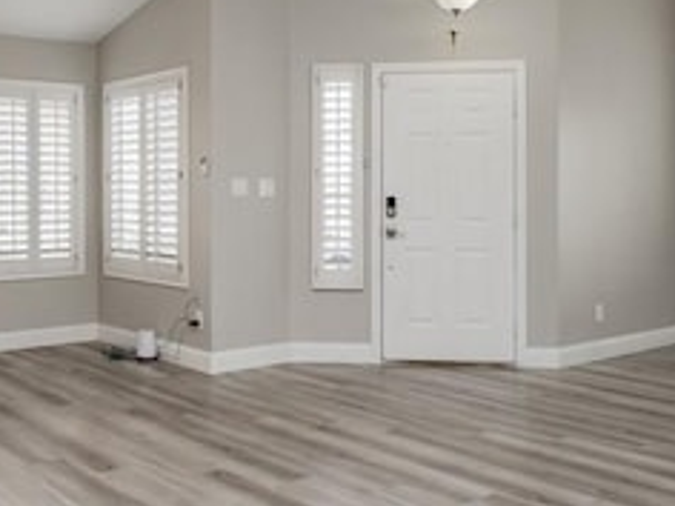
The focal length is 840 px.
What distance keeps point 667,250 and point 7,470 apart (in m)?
5.44

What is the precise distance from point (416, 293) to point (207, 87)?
213cm

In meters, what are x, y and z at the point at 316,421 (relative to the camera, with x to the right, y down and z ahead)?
(-0.14, 0.93, 4.75)

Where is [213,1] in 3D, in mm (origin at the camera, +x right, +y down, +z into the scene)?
(-890, -1783, 5811)

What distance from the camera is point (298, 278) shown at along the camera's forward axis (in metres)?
6.34

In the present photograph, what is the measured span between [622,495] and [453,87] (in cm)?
336

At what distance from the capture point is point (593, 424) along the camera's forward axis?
4.78 meters

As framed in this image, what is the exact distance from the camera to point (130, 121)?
6.81m

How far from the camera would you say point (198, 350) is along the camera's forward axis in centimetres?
610

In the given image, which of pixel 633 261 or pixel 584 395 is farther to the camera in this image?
pixel 633 261

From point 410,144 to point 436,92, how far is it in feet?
1.37

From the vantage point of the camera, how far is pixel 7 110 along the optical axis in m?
6.65

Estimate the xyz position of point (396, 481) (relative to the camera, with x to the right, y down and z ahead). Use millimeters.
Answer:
(242, 993, 3795)

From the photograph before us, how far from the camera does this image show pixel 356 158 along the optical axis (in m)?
6.26

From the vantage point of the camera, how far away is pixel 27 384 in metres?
5.59

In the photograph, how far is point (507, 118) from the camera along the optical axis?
6129 millimetres

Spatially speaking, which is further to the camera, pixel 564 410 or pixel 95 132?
pixel 95 132

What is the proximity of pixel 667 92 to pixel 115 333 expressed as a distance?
4972 mm

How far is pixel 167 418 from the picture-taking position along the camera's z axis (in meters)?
4.78

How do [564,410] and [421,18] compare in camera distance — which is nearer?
[564,410]

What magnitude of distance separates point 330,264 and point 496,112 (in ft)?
5.35
